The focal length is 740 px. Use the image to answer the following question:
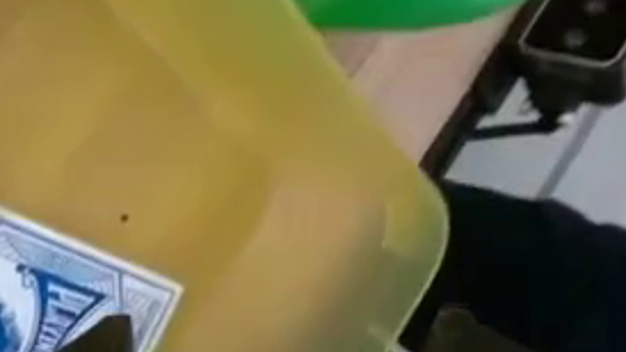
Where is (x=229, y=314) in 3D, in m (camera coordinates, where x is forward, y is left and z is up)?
(0.259, 0.030, -0.049)

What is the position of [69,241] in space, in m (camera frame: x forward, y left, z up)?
(0.192, 0.066, -0.017)

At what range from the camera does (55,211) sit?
0.680 feet

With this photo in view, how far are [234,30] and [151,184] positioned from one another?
6.8 cm

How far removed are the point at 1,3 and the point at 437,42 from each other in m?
0.189

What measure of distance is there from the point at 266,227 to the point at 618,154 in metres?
2.574

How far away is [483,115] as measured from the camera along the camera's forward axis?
0.352 metres

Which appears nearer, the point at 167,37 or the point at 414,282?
the point at 167,37

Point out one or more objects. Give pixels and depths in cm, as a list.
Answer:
- yellow tub [227,67]: 20.7 cm

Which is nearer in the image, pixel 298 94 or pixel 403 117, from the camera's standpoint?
pixel 298 94

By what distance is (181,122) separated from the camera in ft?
0.758

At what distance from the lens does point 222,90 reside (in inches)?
8.89

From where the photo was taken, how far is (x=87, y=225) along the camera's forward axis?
21.6cm

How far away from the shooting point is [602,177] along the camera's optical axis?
2.600m

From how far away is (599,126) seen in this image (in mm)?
2483

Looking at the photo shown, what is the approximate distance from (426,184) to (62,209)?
105mm

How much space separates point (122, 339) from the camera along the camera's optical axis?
0.093 meters

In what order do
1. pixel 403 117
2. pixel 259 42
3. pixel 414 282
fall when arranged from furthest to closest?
1. pixel 403 117
2. pixel 414 282
3. pixel 259 42
